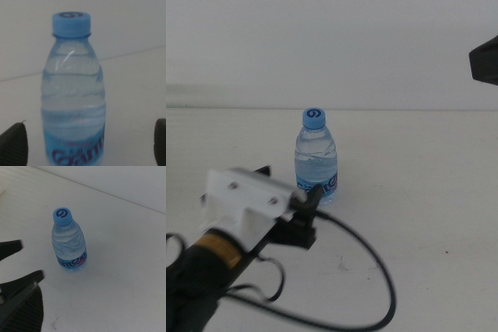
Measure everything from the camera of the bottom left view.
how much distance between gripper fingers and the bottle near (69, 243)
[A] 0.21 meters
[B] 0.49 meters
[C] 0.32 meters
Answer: [C] 0.32 meters
